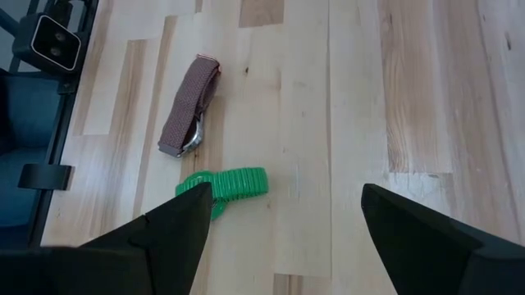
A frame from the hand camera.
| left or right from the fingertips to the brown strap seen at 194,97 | left |
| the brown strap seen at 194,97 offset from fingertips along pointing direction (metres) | 0.138 |
